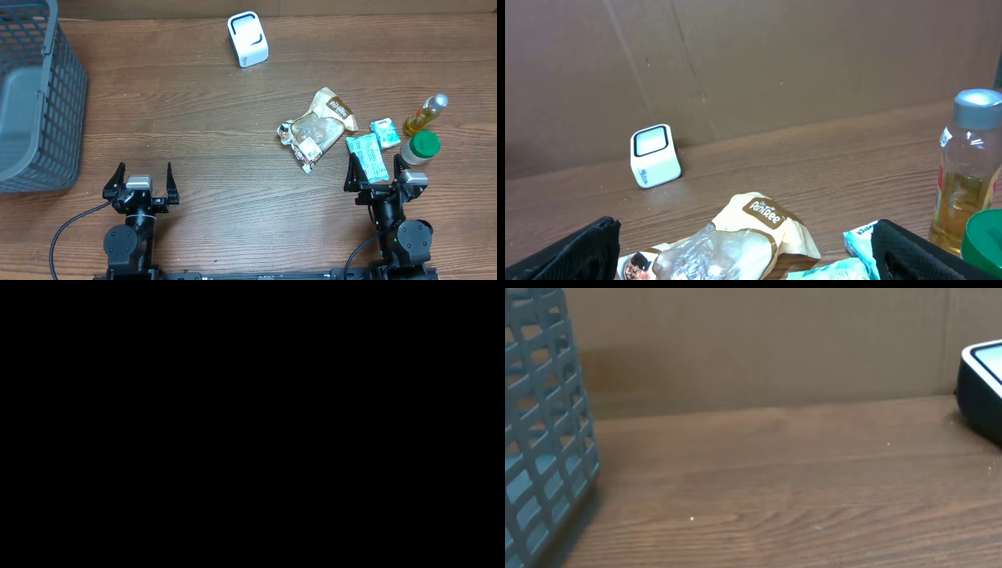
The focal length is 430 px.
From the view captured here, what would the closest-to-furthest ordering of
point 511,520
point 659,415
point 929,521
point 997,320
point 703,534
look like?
point 511,520, point 929,521, point 703,534, point 997,320, point 659,415

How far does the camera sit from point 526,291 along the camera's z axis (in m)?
0.341

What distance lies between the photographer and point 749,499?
0.426 m

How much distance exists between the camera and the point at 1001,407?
418 millimetres

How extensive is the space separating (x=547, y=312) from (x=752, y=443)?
0.856ft

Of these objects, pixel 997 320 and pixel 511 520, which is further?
pixel 997 320

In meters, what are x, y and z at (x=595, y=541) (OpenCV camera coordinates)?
(-0.144, 0.105, 0.402)

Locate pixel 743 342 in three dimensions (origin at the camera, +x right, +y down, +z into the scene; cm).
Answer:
(-1.1, -11.7, 60.4)

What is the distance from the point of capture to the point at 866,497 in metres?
0.397

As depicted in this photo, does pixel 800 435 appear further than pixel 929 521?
Yes

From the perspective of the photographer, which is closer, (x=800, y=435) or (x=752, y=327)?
(x=800, y=435)

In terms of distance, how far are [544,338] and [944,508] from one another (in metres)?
0.360

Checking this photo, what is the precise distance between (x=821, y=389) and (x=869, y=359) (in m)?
0.079

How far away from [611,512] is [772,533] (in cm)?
17.5

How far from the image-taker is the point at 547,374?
0.356 m

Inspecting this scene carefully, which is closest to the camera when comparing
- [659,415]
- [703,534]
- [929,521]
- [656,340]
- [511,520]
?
[511,520]

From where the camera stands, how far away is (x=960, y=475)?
0.406 metres

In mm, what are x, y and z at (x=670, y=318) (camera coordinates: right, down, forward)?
(-109, -146, 604)

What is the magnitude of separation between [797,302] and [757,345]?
0.080 metres

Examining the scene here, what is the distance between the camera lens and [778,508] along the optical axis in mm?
405

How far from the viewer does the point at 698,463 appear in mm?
510

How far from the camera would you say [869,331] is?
0.571 metres

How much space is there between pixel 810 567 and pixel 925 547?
9.5 cm
